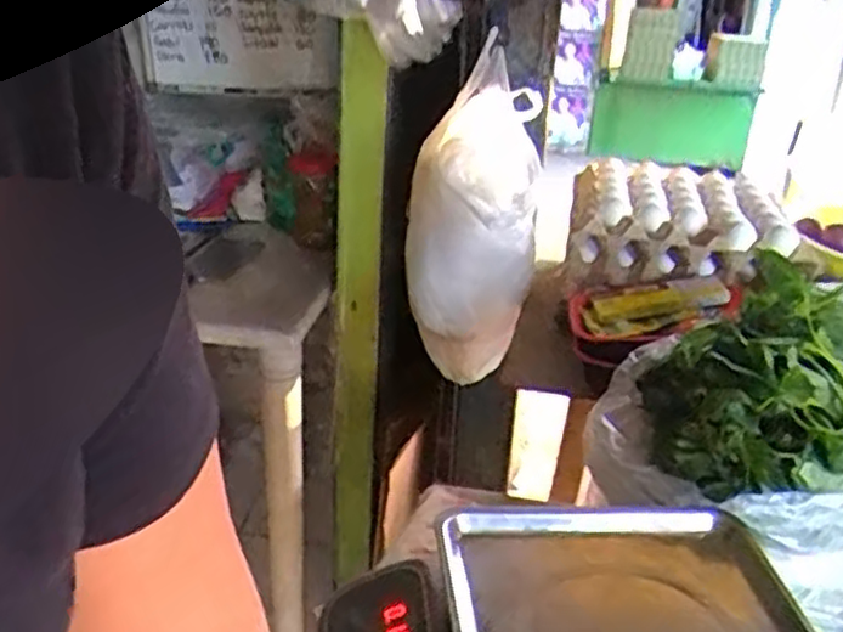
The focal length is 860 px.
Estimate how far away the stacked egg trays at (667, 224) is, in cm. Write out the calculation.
Endpoints: (564, 254), (801, 240)
Actual span ≈ 31.6 cm
Apparent span = √((801 − 564)² + (254 − 240)²) = 237 px
Distance from the camera = focal length × actual span ÷ apparent span = 860 × 31.6 ÷ 237 = 114.7 cm
